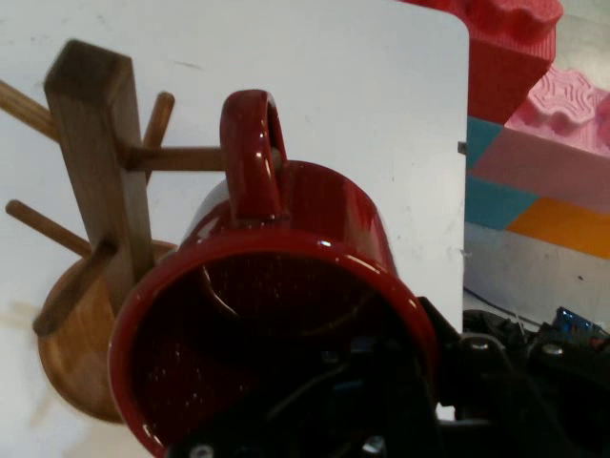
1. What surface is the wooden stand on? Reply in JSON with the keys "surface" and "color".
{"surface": "tabletop", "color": "white"}
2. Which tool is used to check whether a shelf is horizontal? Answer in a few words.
A spirit level
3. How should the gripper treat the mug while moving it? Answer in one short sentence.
Hold it firmly but gently, and move it slowly so it doesn't knock against anything and chip.
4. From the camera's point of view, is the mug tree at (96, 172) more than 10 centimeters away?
Yep
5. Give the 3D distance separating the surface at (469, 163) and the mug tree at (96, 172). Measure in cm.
~94.2 centimeters
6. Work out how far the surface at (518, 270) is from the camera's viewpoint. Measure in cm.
~123.6 centimeters
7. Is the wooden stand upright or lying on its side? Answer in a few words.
Upright on its base
